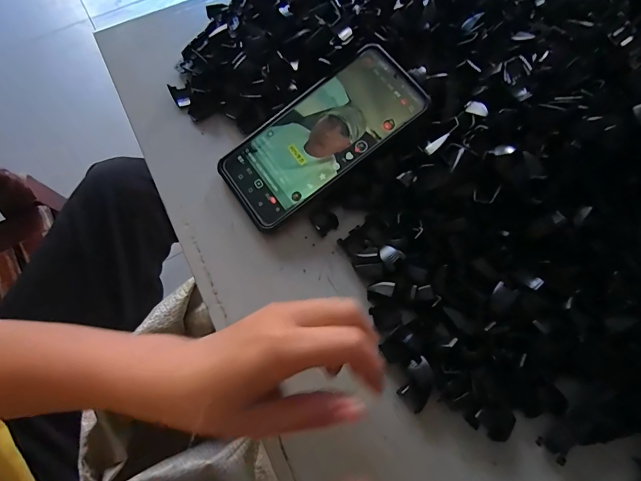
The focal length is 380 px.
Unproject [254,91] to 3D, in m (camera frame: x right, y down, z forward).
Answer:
(-0.060, -0.135, 0.342)

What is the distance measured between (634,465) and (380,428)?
17.5 centimetres

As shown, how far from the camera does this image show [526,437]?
10.19 inches

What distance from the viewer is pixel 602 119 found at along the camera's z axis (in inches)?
11.04

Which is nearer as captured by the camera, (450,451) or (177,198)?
(450,451)

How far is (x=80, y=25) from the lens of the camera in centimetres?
118.2

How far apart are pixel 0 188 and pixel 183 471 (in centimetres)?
50.1

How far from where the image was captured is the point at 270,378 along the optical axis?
192 millimetres

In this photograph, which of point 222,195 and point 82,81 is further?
point 82,81

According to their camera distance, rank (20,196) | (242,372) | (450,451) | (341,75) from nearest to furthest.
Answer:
(242,372) < (450,451) < (341,75) < (20,196)

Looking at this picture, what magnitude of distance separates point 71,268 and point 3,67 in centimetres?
138.1

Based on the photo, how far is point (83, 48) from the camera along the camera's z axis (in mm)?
1254

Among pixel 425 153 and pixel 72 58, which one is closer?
pixel 425 153

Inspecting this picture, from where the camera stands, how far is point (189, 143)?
33.8 cm

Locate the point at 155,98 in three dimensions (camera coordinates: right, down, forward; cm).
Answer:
(-15.4, -13.3, 35.2)

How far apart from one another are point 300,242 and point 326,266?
0.029m

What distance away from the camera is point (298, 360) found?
0.192 metres

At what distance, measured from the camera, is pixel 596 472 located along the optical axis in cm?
25.8

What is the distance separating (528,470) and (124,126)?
1.654 metres

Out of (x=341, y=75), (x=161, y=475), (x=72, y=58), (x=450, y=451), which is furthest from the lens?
(x=72, y=58)

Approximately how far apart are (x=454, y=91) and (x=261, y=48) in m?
0.177

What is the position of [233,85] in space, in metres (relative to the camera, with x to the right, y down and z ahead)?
(-0.079, -0.140, 0.341)

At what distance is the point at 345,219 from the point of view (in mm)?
313
